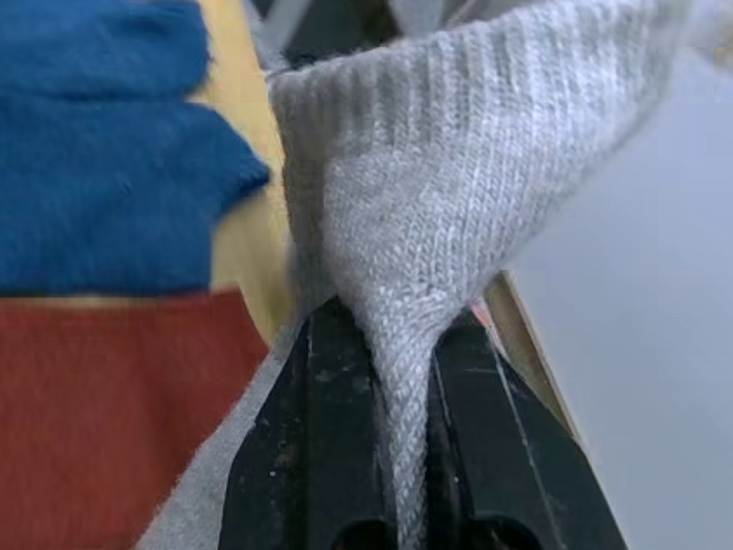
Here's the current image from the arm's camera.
How far does the spot at (408, 101) lie from the point of view of this shot in millimeters?
=> The spot at (408, 101) sits about 80 mm away.
Ranking the spot at (129, 187) and the spot at (343, 126) by distance from the camera, which comes out farther?
=> That's the spot at (129, 187).
Looking at this photo, what's the depth of the spot at (54, 7) in millimeters?
=> Roughly 300 mm from the viewpoint.
Could you estimate how far the spot at (211, 6) is from the camera in millimeters?
=> Roughly 358 mm.
